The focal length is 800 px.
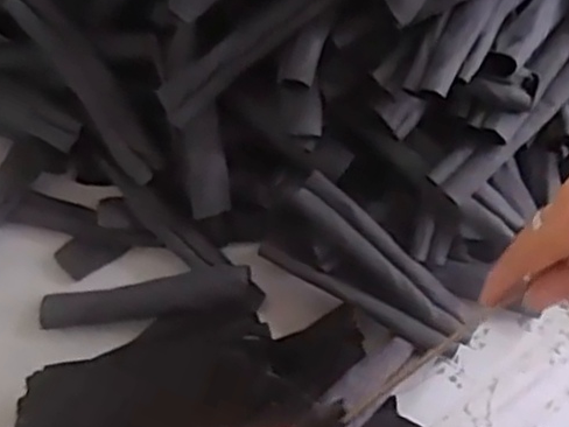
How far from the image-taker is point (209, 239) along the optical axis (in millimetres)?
720

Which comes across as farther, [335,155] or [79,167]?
[79,167]

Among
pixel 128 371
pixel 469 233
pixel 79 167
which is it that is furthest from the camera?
pixel 79 167

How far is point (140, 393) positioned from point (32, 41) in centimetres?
31.7

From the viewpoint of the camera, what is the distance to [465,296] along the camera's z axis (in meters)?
0.70

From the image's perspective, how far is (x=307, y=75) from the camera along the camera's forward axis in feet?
2.06

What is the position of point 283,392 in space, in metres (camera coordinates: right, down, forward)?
(0.000, 0.128, 0.563)

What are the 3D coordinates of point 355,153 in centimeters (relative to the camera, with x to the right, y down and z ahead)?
(6.0, -5.0, 67.7)

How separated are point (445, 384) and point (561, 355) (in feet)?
0.34

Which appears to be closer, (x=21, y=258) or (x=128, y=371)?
(x=128, y=371)

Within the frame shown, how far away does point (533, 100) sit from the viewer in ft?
2.10

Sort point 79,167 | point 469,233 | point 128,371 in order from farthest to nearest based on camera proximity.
point 79,167
point 469,233
point 128,371

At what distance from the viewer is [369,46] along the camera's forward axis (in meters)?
0.64

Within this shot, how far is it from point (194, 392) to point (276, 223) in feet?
0.57

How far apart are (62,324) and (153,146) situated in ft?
0.58

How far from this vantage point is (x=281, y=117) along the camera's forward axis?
2.160 feet

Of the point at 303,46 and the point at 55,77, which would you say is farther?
the point at 55,77

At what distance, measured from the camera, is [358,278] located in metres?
0.66

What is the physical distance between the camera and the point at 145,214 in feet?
2.34

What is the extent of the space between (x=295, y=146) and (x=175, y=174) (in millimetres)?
110

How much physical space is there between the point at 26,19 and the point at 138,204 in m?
0.18

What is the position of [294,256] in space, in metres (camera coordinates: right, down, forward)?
(0.009, 0.037, 0.680)

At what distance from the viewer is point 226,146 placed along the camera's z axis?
2.304 feet
